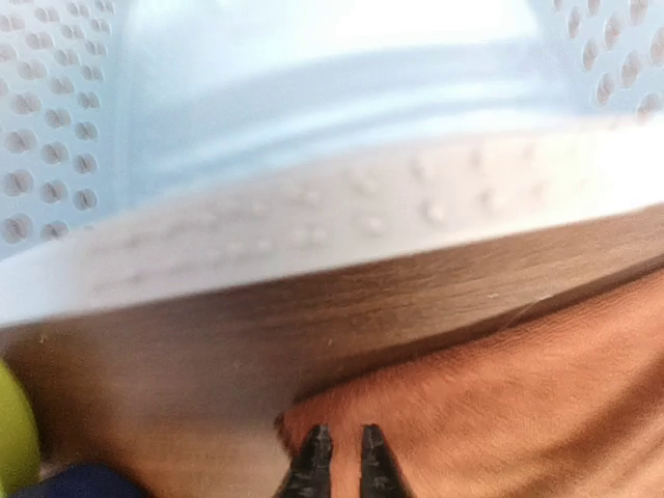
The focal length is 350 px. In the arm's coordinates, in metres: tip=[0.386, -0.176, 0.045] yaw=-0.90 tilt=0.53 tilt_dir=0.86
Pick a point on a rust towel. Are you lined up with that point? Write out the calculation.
Rust towel: at (545, 407)
Spot straight below the gripper: (352, 411)
Gap right in the picture ≈ 0.076 m
Gap up in the picture ≈ -0.003 m
Picture right, in the arm's axes = (cos(yaw), sin(yaw)) = (cos(-0.90), sin(-0.90)) = (0.622, -0.783)
Picture up, in the arm's axes = (-sin(yaw), cos(yaw)) = (0.783, 0.622)
Move = gap right × picture right + gap up × picture up = 0.076 × (0.622, -0.783) + (-0.003) × (0.783, 0.622) = (0.045, -0.061) m
New position = tip + move = (0.386, -0.176) + (0.045, -0.061) = (0.431, -0.237) m
Distance to move = √(0.045² + (-0.061)²) = 0.076 m
Lined up (within 0.02 m)? 0.076 ≥ 0.02, so no
